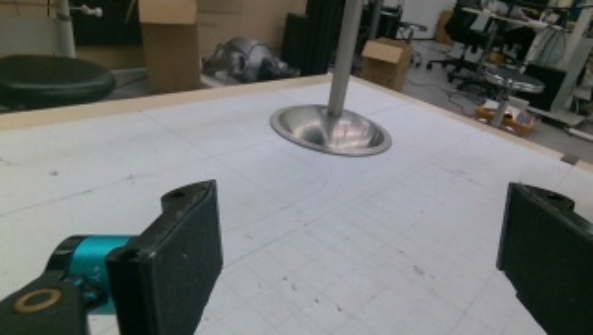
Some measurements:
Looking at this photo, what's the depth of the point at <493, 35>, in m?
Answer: About 3.679 m
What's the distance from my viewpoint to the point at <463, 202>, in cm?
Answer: About 37.1 cm
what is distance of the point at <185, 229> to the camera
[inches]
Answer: About 3.1 in
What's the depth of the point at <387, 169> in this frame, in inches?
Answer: About 16.3 in
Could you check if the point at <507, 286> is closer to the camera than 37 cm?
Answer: Yes
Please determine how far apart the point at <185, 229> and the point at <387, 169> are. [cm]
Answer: About 35.5 cm
